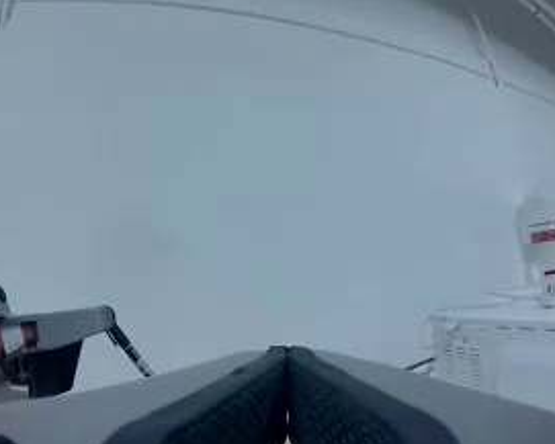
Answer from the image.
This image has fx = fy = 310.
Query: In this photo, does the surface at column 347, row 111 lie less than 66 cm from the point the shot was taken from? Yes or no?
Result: no
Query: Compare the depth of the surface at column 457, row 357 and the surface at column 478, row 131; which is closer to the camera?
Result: the surface at column 457, row 357
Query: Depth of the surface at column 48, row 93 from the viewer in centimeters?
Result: approx. 77.6 cm
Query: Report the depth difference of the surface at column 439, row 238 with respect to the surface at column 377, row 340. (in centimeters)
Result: approx. 18.6 cm
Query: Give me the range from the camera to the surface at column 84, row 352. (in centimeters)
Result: approx. 72.9 cm
